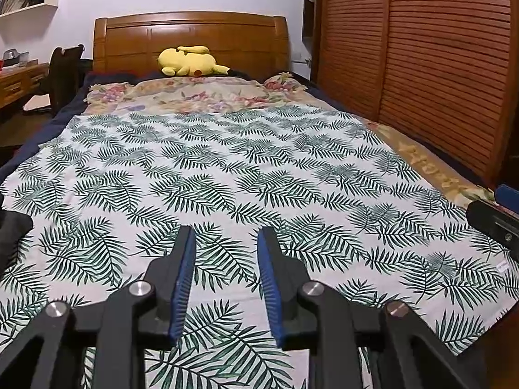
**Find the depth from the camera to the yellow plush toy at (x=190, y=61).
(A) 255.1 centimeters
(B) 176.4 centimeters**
(B)

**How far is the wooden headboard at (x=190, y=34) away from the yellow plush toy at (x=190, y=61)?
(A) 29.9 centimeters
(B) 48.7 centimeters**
(A)

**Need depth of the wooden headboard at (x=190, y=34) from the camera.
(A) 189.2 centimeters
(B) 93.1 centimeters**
(A)

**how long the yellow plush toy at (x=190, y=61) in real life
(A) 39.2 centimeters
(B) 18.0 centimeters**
(A)

